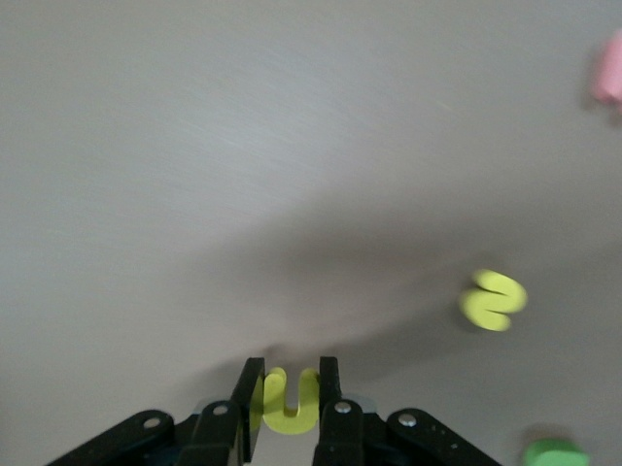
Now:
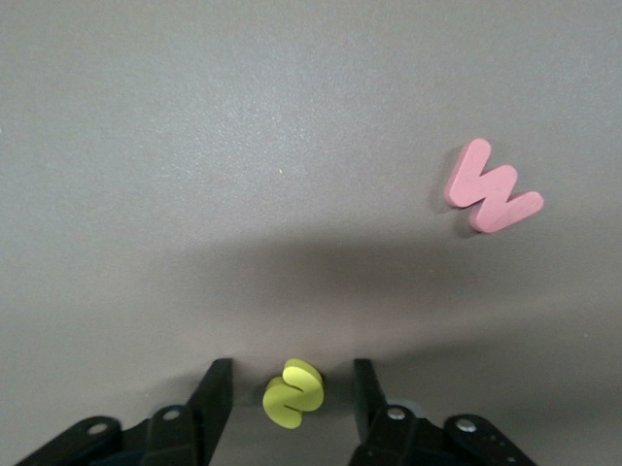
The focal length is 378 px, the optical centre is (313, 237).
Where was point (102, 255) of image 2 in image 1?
[299, 215]
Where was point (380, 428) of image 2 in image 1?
on the gripper
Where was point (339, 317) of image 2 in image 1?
[518, 225]
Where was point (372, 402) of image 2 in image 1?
on the gripper
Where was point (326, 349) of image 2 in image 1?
[510, 257]
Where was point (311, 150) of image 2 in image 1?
[468, 83]
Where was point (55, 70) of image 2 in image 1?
[232, 61]
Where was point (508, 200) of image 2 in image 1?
out of view
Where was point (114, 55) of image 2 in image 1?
[280, 37]
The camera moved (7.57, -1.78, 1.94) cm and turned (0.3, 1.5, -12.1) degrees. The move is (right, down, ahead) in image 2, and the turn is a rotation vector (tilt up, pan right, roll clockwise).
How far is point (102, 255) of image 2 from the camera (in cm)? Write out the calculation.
Match in image 1: (299, 215)
Lens distortion: small
With the camera's turn undone = (299, 215) rotated by (-0.3, -1.5, 12.1) degrees = (294, 213)
Shift in x = 294 - 102 = 192 px
Pixels from centre = 294 - 313 = -19 px
Depth = (focal length * move right - pixels from centre * move ahead) / shift = (378 * 7.57 - (-19) * 1.94) / 192 = (2861.46 - (-36.86)) / 192 = 2898.32 / 192 = 15.1 cm
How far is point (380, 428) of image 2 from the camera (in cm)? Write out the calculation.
Match in image 1: it moves with the camera, so can't triangulate
Depth ~ 10.6 cm
